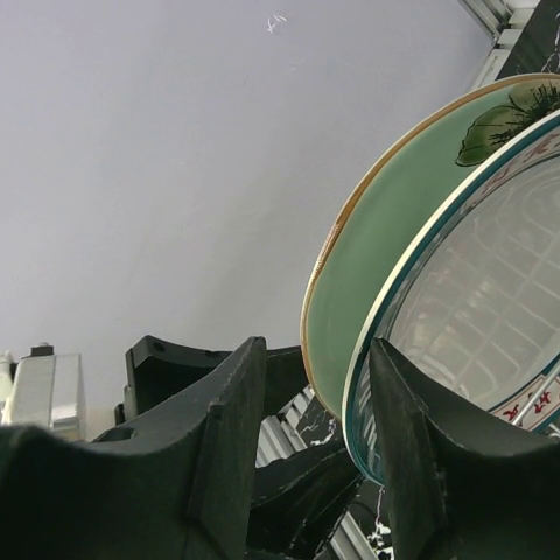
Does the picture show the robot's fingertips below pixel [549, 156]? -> yes
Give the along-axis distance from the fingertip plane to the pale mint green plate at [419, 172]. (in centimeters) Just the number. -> 5.8
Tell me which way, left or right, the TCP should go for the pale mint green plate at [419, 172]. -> right
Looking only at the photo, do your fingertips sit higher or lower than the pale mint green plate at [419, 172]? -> lower
